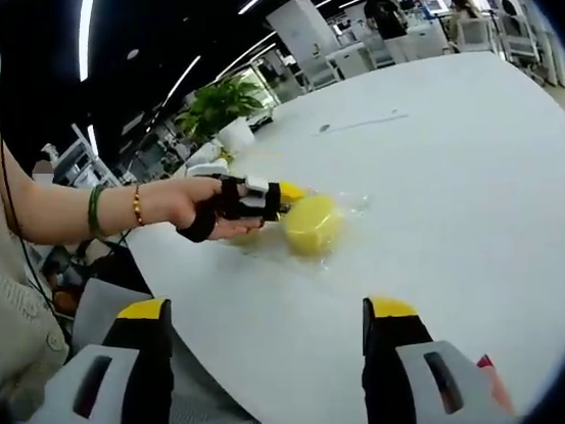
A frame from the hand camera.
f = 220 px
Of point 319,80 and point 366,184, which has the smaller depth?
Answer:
Point 366,184
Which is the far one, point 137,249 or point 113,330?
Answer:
Point 137,249
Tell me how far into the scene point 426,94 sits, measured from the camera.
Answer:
Approx. 0.403 m
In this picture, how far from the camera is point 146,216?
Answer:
Approx. 0.232 m
